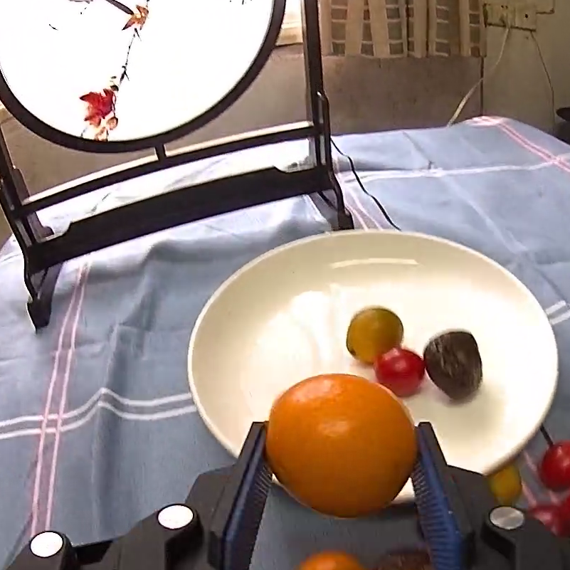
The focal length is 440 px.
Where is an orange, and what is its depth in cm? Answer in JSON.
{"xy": [341, 443], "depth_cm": 9.7}
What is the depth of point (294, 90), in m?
1.016
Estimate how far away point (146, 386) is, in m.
0.309
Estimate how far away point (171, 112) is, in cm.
37.2
